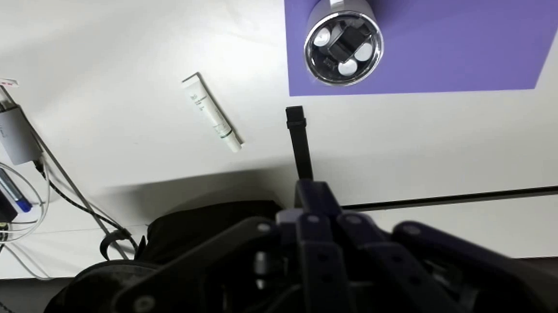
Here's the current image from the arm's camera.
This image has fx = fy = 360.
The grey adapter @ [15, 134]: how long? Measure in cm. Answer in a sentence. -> At full length, the grey adapter @ [15, 134] measures close to 10.0 centimeters.
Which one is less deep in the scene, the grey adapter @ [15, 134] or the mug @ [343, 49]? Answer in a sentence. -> In the depth comparison of the grey adapter @ [15, 134] and the mug @ [343, 49], the closer one is the mug.
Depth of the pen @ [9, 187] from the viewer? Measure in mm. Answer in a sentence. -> Seen from the camera, the pen @ [9, 187] lies at a depth of 766 millimeters.
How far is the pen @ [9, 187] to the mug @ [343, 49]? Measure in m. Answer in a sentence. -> Going straight from the pen @ [9, 187] to the mug @ [343, 49] covers 0.744 meters.
